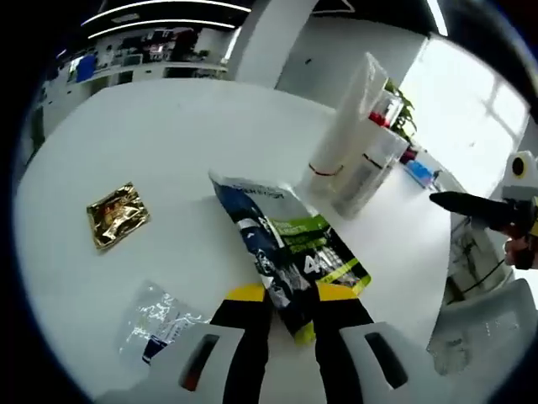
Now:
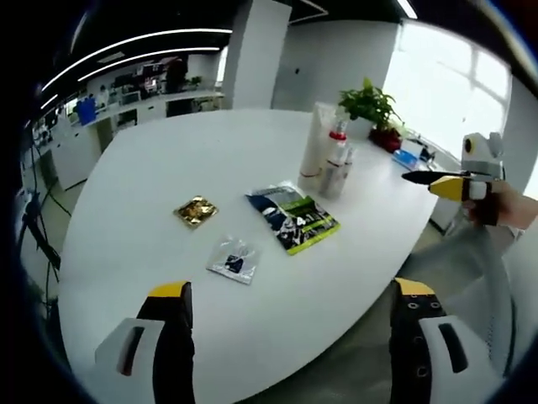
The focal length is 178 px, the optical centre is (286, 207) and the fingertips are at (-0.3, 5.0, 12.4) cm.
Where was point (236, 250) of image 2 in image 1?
[166, 327]
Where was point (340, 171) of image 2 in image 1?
[378, 176]
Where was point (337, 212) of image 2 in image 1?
[360, 242]
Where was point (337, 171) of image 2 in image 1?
[376, 175]
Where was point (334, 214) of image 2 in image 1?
[357, 250]
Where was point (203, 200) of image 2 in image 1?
[132, 193]
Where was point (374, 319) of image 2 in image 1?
out of view
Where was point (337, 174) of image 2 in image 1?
[374, 180]
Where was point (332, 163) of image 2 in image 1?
[372, 161]
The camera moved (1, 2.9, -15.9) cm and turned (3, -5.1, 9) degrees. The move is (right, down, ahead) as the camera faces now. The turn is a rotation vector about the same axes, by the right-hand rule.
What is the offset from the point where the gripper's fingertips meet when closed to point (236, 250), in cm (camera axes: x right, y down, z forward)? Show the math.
In image 1: (166, 327)
Lens distortion: too large to triangulate
Depth by eye ~ 23.8 cm
Right of the camera ~ -7.0 cm
Down from the camera ~ 6.0 cm
Offset = (right, down, depth) - fingertips = (-7.0, 6.0, 23.8) - (-0.3, 5.0, 12.4) = (-6.7, 1.0, 11.4) cm
Between the fingers? no
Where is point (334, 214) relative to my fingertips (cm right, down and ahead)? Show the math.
In image 1: (357, 250)
Lens distortion: small
Corrected for the turn = (357, 250) rotated by (-3, 5.1, -9) degrees = (384, 248)
Shift in x = 384 - 334 = 50 px
Pixels from centre = 384 - 286 = 98 px
Depth = (focal length * move right - pixels from centre * move ahead) / shift = (178 * 1 - 98 * (-15.9)) / 50 = (178 - (-1558.2)) / 50 = 1736.2 / 50 = 34.7 cm
Right of the camera ~ 9.6 cm
Down from the camera ~ 1.3 cm
Offset = (right, down, depth) - fingertips = (9.6, 1.3, 34.7) - (-0.3, 5.0, 12.4) = (9.9, -3.7, 22.3) cm
Between the fingers? no
